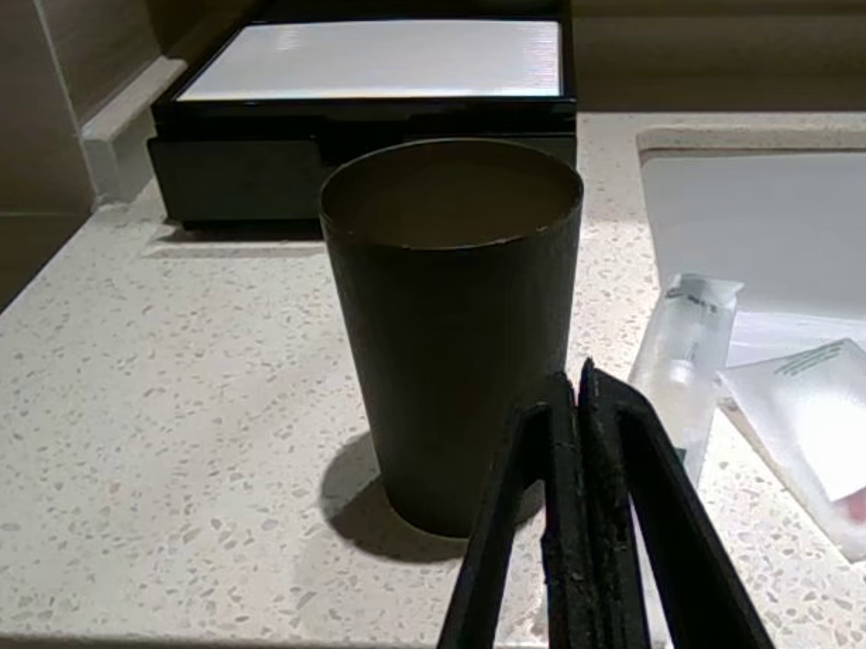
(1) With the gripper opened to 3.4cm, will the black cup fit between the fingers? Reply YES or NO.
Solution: NO.
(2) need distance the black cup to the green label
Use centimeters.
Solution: Approx. 20.2cm.
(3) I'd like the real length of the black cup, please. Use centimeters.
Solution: Approx. 13.0cm.
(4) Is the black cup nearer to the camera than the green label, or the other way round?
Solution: The black cup.
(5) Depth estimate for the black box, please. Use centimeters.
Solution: Approx. 49.5cm.
